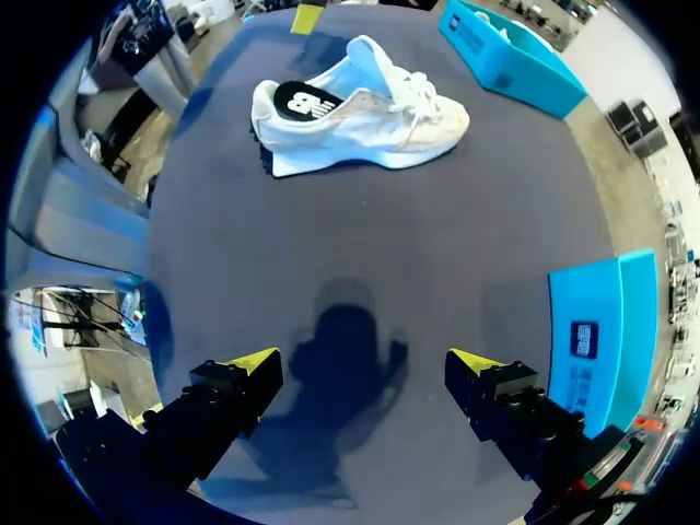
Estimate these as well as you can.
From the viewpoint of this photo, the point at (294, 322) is 25.1 centimetres away.
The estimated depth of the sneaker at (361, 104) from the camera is 18.4 centimetres.
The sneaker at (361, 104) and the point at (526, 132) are 38.6 centimetres apart.
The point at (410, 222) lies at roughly 27.7 centimetres from the camera.
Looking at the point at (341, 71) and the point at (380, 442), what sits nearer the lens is the point at (341, 71).
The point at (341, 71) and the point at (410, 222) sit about 21.1 centimetres from each other.
